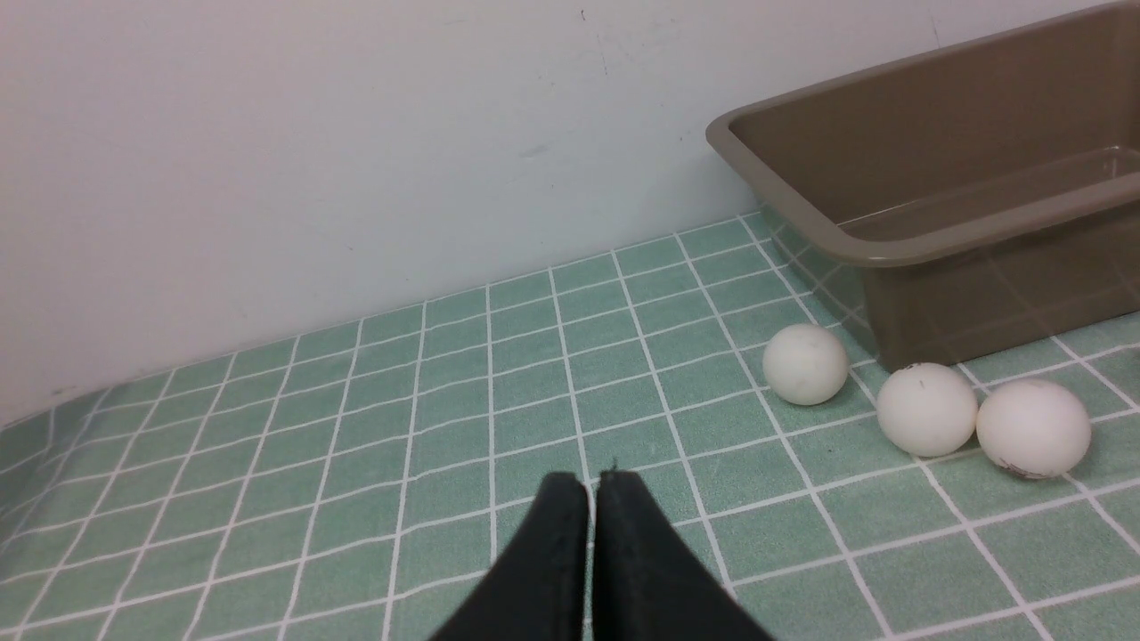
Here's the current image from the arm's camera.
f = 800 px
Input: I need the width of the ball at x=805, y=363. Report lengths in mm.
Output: 39 mm.
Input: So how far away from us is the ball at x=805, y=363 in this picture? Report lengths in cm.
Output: 37.9 cm.
